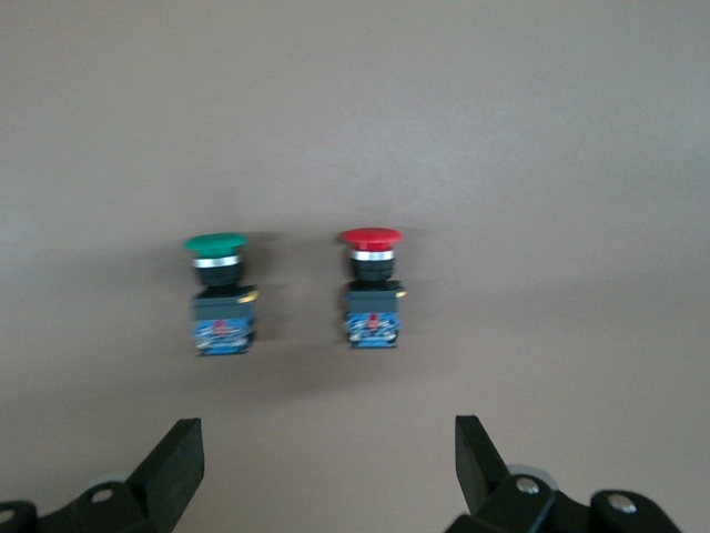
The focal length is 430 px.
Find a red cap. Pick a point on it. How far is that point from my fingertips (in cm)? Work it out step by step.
Where the fingertips would meet: at (329, 424), depth ≈ 16.4 cm
Red cap: at (366, 239), depth ≈ 27.8 cm
Ahead = object depth - fingertip depth = 27.8 - 16.4 = 11.4 cm
Right of the fingertips ≈ 1.7 cm
Down from the fingertips ≈ -7.8 cm
Straight-line distance = sqrt(ahead^2 + right^2 + down^2) = sqrt(11.4^2 + 1.7^2 + (-7.8)^2) = 13.9 cm
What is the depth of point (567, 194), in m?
0.302
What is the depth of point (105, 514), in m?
0.096
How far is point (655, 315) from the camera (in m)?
0.320
